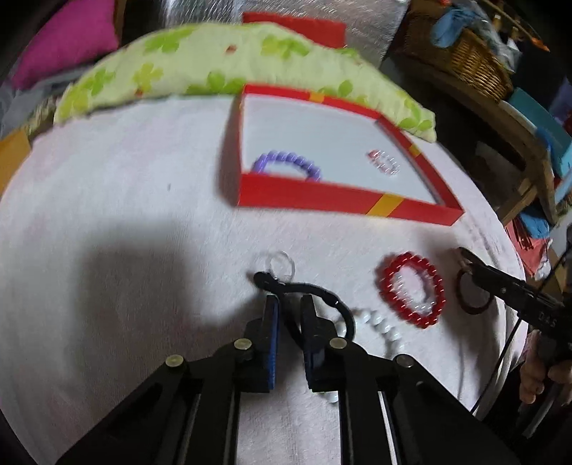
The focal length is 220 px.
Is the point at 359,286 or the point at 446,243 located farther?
the point at 446,243

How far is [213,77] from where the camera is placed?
0.266 meters

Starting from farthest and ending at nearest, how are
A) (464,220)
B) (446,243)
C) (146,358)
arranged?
(464,220)
(446,243)
(146,358)

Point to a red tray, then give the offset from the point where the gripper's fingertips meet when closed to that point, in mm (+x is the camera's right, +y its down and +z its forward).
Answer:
[315,199], offset (23, -70, 34)

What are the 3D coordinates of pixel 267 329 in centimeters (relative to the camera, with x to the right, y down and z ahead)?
(-0.7, 3.2, 7.9)

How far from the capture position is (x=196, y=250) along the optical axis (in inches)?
5.34

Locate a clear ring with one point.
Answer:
(292,266)

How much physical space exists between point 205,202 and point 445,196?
289mm

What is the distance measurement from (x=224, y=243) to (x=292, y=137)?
0.534ft

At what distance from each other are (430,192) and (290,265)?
243 millimetres

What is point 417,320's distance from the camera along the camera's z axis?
0.134m

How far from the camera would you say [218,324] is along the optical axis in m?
0.113

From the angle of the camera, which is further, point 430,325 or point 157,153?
point 157,153

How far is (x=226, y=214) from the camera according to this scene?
15.8 cm

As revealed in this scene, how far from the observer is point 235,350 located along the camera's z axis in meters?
0.067

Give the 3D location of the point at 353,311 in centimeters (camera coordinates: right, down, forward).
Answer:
(4.4, 4.3, 13.5)

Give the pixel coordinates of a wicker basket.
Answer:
(461,54)

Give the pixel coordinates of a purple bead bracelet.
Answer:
(286, 165)

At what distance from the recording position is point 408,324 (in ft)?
0.449

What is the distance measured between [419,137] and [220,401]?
0.628m

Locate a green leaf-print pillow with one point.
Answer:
[200, 64]

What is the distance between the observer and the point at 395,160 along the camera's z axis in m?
0.275

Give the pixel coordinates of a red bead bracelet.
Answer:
(411, 290)
